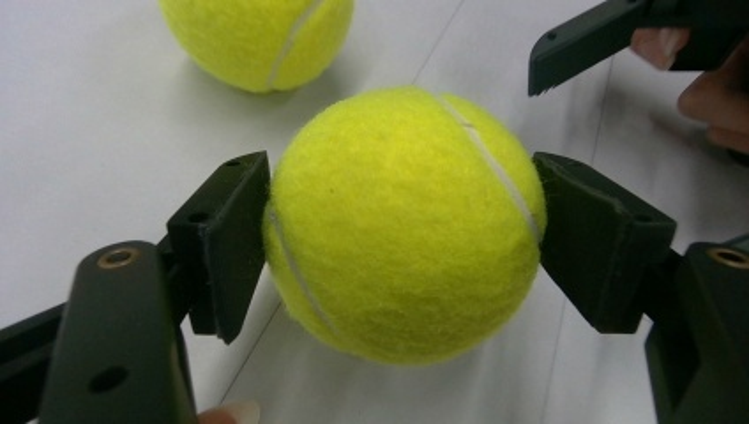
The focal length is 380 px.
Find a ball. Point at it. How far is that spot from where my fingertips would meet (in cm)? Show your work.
Where the fingertips would meet: pixel (391, 195), depth ≈ 10.8 cm
Ball: pixel (401, 223), depth ≈ 7.3 cm
Ahead = object depth - fingertip depth = 7.3 - 10.8 = -3.5 cm
Right of the fingertips ≈ 0.1 cm
Down from the fingertips ≈ 0.7 cm
Straight-line distance = √(ahead² + right² + down²) = √((-3.5)² + 0.1² + 0.7²) = 3.6 cm
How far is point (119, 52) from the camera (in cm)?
15.1
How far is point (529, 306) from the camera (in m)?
0.14
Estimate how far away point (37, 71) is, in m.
0.14
